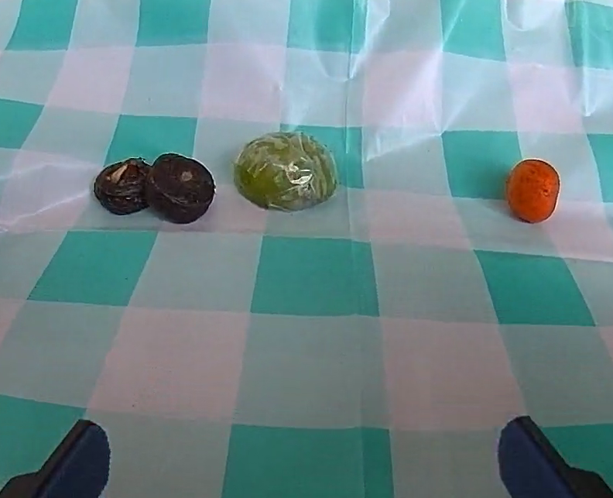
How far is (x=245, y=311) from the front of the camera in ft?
0.684

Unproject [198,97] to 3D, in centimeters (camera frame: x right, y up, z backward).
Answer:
(-7.6, 10.8, -32.2)

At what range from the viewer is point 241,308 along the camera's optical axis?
209mm

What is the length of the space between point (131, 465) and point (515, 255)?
0.218 m

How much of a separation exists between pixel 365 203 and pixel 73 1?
0.927ft

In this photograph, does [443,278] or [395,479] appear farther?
[443,278]

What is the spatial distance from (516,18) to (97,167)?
1.054 ft

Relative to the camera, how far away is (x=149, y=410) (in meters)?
0.164

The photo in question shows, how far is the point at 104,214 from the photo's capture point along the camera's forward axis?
26.8 cm

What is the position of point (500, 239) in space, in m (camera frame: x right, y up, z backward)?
(0.112, 0.007, -0.262)

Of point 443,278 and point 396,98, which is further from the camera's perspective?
point 396,98

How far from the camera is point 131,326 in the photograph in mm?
198

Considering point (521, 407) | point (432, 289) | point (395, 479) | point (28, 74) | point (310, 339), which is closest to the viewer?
point (395, 479)

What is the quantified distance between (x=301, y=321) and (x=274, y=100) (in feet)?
0.601

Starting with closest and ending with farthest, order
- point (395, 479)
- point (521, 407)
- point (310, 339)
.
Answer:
point (395, 479) < point (521, 407) < point (310, 339)

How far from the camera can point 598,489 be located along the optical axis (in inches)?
2.66

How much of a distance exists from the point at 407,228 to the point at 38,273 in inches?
8.01

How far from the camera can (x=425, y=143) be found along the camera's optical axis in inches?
12.65

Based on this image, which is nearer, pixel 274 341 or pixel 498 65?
pixel 274 341

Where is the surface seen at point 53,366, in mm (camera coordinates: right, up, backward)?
(-107, -48, -176)

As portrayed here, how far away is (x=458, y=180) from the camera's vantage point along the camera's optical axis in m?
0.307

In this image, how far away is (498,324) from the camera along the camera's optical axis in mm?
207

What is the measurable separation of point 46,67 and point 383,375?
1.059ft
